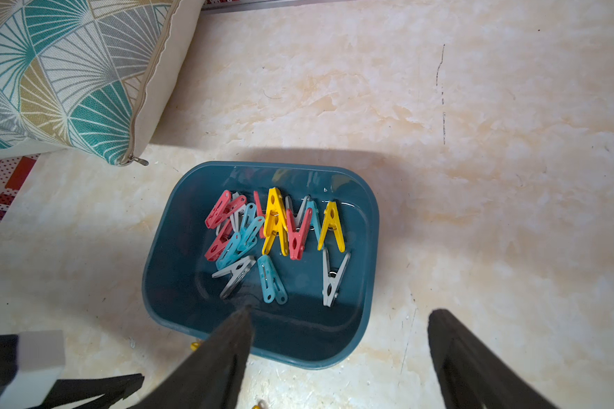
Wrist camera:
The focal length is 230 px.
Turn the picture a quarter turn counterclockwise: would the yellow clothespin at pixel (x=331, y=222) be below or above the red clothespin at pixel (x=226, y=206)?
above

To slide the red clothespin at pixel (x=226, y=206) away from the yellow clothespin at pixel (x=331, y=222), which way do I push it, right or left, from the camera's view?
left

